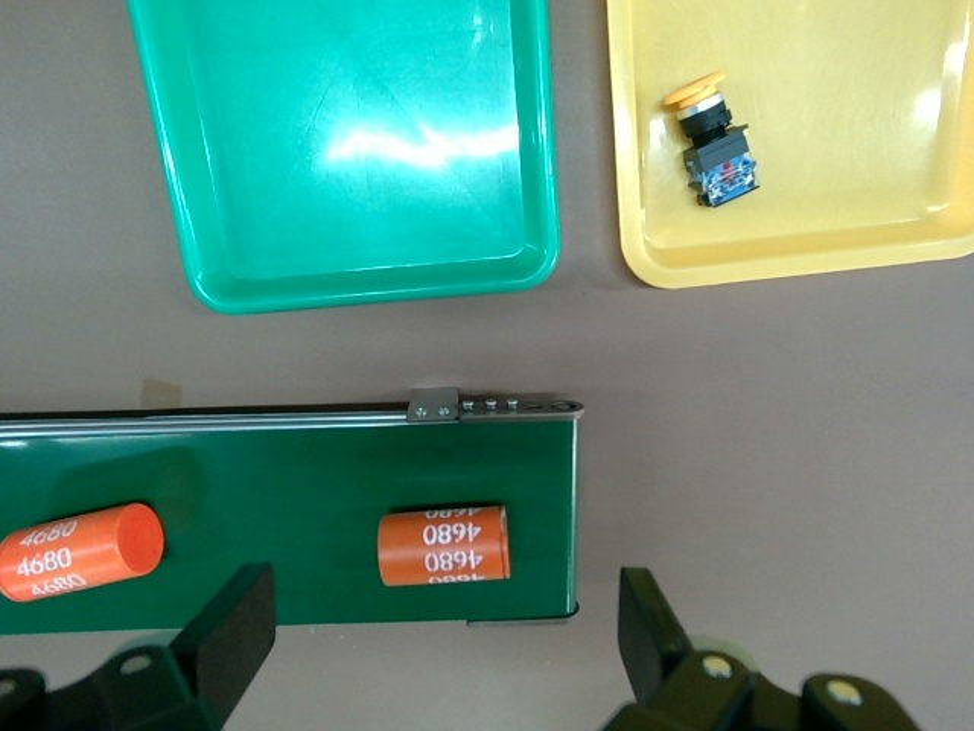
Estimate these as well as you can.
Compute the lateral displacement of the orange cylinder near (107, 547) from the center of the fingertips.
Seen from the wrist camera, the orange cylinder near (107, 547) is offset from the fingertips by 22.7 cm left.
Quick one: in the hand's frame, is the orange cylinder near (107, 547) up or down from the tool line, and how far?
The TCP, moving up or down in the end effector's frame to center on the orange cylinder near (107, 547), needs to go 7.5 cm down.
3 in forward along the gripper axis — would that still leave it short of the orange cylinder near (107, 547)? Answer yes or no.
yes
